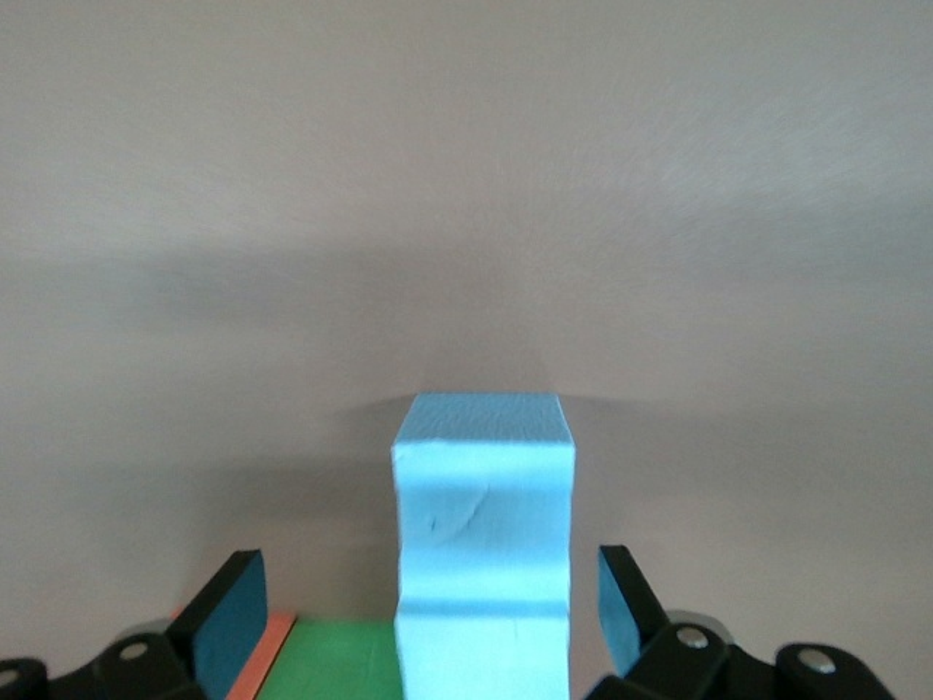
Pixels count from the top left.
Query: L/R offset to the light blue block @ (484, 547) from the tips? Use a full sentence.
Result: The left/right displacement of the light blue block @ (484, 547) relative to the tool tip is 0.016 meters right.
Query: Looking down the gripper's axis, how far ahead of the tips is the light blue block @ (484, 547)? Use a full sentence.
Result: The approach-axis offset between the TCP and the light blue block @ (484, 547) is 0.025 meters.
